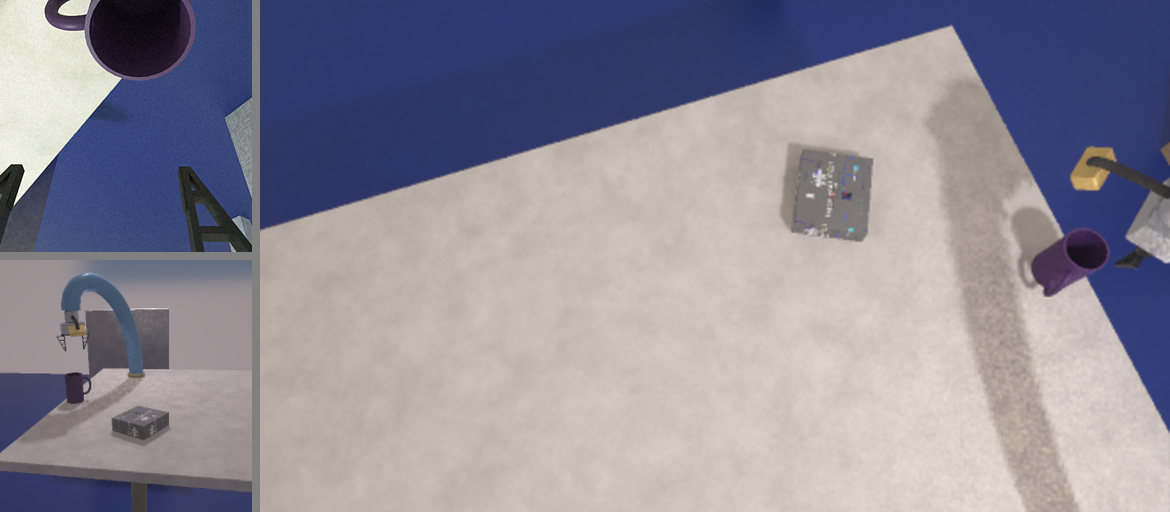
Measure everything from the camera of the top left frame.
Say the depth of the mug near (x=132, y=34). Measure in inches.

9.7 inches

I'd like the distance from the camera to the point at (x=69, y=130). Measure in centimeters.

39.7 centimeters

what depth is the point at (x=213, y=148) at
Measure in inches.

71.8 inches

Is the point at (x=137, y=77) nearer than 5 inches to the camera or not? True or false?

False

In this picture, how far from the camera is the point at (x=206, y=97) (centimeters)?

153.8 centimeters

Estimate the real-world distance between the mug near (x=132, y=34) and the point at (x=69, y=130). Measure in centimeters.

19.4 centimeters

